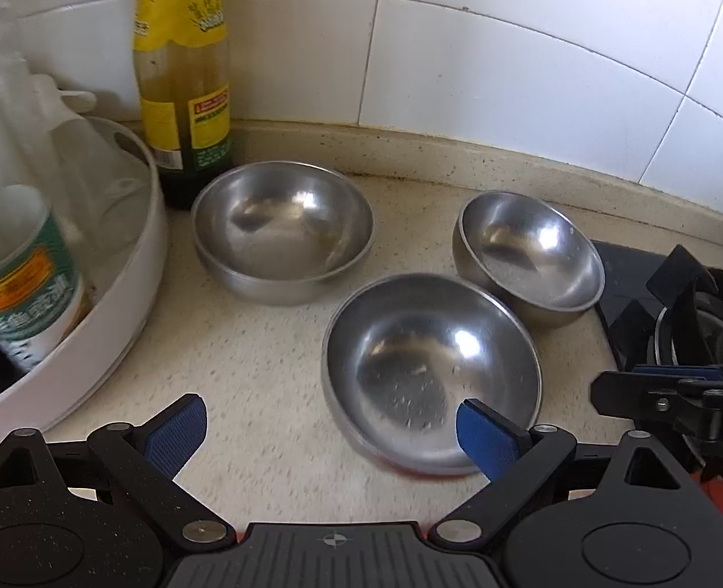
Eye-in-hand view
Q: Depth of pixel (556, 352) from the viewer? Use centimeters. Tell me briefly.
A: From the viewpoint of this photo, pixel (556, 352) is 29.0 centimeters away.
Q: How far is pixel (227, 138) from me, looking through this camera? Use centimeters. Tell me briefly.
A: The estimated depth of pixel (227, 138) from the camera is 30.3 centimeters.
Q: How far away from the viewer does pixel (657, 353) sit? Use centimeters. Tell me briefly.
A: The camera is separated from pixel (657, 353) by 29.4 centimeters.
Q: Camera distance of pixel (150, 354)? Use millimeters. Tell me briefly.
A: In this image, the depth of pixel (150, 354) is roughly 240 millimeters.
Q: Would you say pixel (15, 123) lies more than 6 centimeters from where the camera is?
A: yep
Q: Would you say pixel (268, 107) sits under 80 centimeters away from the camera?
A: yep
